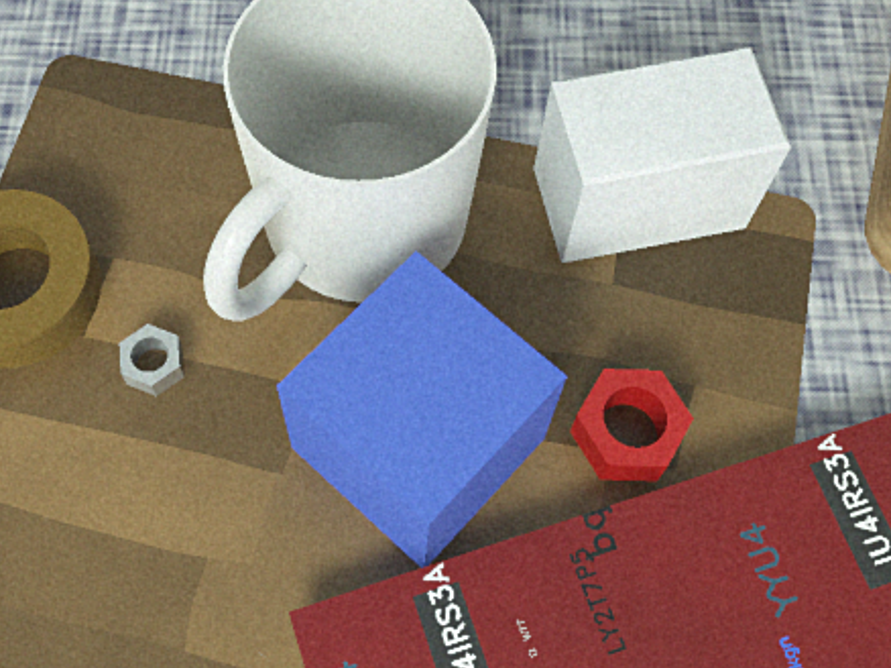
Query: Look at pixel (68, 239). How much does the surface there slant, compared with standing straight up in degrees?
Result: 90 degrees.
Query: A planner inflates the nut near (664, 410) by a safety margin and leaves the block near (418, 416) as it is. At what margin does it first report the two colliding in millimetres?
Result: 9 mm.
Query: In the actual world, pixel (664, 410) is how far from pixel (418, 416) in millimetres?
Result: 92 mm.
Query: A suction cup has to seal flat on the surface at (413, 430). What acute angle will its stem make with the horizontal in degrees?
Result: 90 degrees.
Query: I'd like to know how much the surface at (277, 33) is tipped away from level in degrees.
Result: 88 degrees.
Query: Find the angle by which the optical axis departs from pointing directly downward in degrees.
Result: 23 degrees.
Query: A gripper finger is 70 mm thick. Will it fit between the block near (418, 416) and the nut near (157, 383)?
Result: No.
